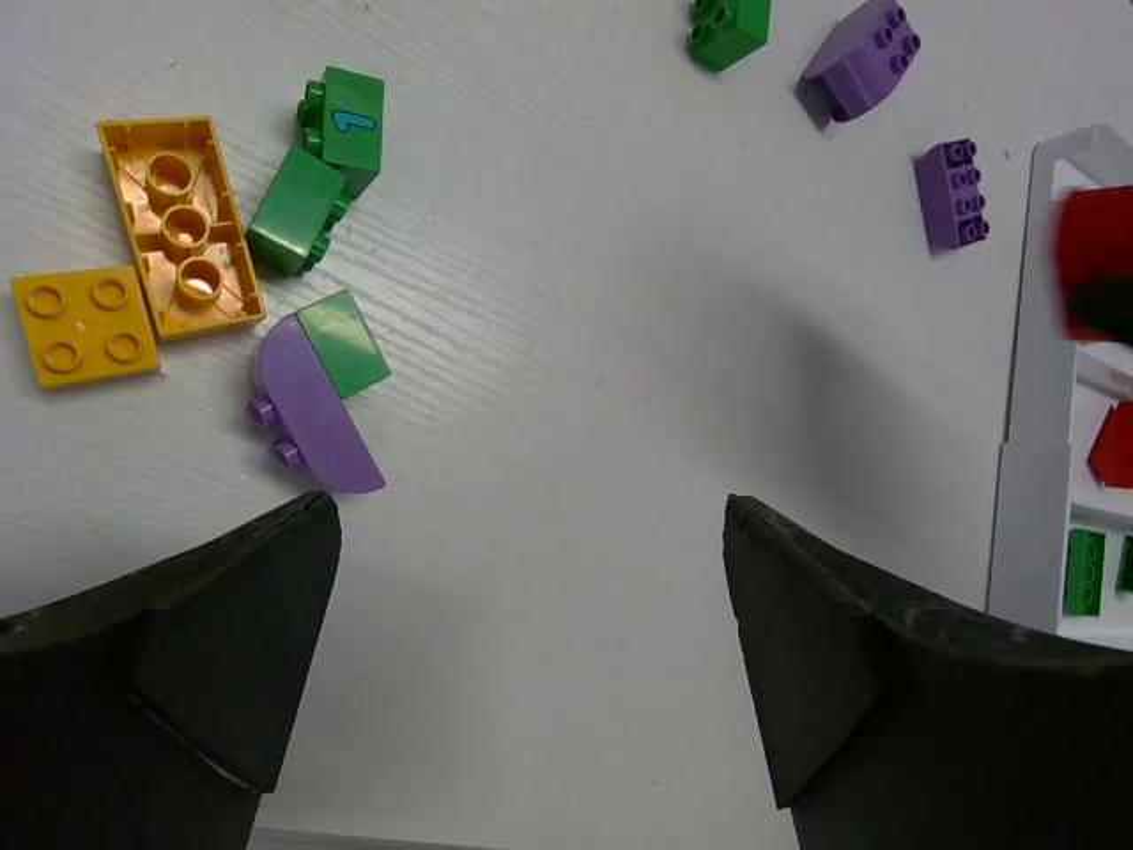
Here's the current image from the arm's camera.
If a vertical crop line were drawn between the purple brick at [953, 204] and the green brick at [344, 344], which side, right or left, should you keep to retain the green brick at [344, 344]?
left

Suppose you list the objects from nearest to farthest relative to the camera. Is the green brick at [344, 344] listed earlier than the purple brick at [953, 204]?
yes

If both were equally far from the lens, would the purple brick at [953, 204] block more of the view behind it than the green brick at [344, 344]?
yes

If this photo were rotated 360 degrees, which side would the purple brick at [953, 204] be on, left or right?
right

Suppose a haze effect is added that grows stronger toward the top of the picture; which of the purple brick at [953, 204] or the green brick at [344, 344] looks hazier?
the purple brick

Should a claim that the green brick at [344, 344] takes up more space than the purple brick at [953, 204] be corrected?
yes

